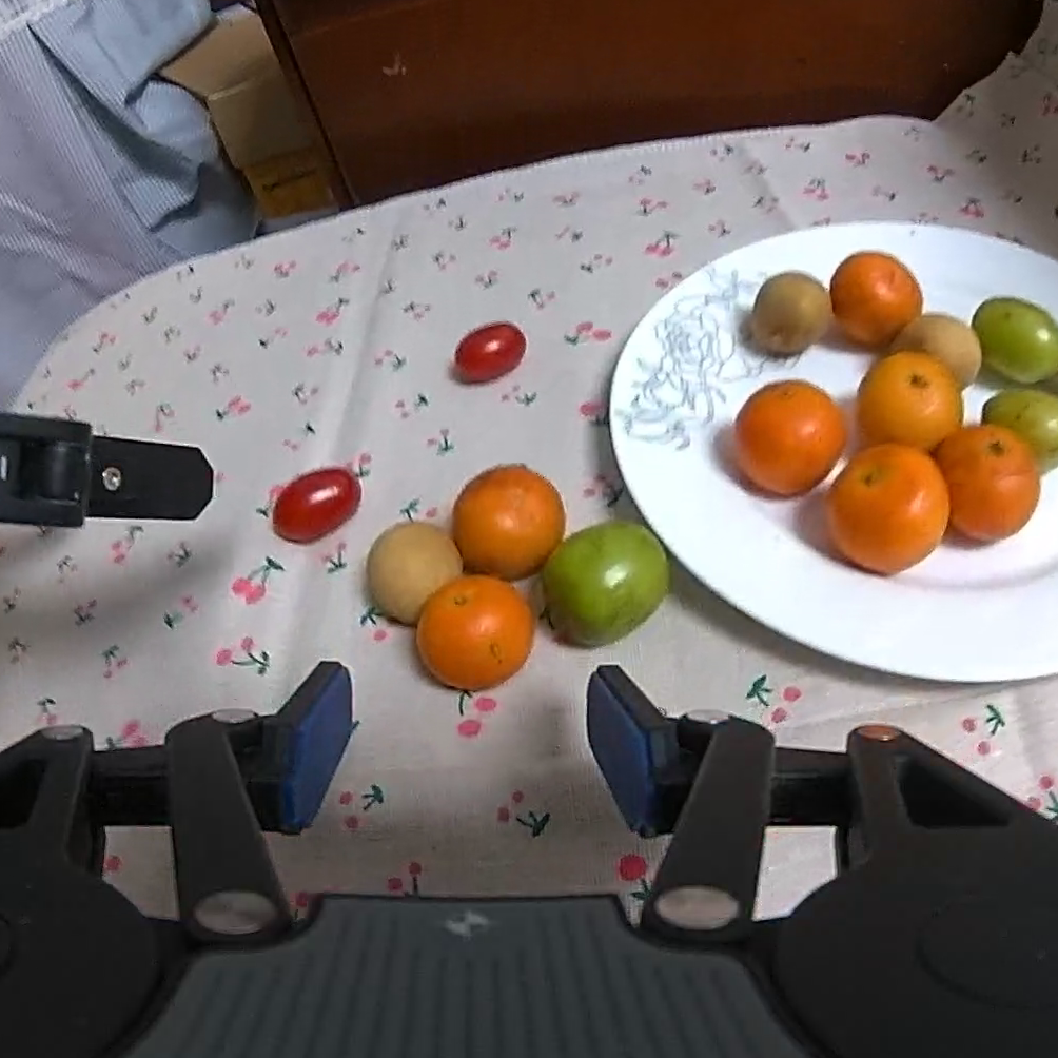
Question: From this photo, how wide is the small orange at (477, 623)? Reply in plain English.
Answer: Roughly 3.0 cm.

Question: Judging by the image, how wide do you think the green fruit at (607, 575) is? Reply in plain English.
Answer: I'd put it at 3.3 cm.

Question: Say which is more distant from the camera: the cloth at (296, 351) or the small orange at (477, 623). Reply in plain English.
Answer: I'd go with the cloth.

